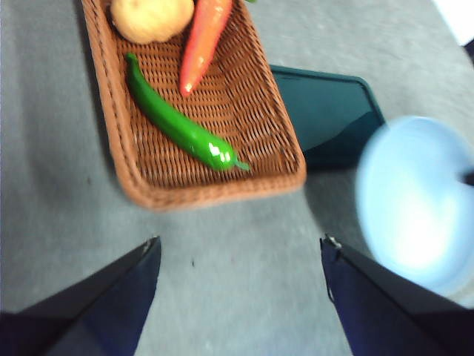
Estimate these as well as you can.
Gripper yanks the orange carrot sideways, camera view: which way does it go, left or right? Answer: right
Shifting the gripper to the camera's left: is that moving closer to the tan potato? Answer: yes
